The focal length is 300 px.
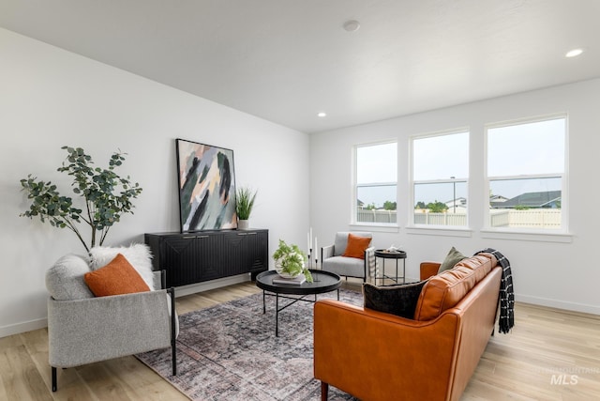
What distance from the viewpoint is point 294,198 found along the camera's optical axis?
595cm

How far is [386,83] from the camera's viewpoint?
3729mm

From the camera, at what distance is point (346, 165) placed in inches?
227

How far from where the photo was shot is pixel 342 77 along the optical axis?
3.57 meters

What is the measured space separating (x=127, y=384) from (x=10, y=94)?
276cm

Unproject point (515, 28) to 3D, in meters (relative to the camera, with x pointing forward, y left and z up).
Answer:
(2.57, -1.83, 1.46)

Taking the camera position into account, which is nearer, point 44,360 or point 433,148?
point 44,360

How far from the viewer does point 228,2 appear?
2.28 meters

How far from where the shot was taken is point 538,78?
3.57m

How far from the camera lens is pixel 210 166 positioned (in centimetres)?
436

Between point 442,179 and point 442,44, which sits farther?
point 442,179

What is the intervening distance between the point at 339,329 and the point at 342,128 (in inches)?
184

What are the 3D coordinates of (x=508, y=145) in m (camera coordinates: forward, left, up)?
(4.20, -2.91, 0.77)

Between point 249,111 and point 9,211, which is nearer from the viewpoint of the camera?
point 9,211

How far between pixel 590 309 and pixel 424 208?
7.47 feet

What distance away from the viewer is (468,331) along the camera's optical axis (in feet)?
5.13

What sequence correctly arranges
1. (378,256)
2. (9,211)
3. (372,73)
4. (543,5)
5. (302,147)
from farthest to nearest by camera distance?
(302,147)
(378,256)
(372,73)
(9,211)
(543,5)

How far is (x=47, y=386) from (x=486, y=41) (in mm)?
4399

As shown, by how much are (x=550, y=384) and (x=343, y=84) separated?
3.42m

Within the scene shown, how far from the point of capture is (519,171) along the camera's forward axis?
13.5 feet

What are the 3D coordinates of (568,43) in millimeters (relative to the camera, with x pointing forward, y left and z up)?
(2795, -2490, 1452)

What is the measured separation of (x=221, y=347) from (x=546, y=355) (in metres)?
2.72

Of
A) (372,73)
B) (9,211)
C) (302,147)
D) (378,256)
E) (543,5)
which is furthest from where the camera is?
(302,147)
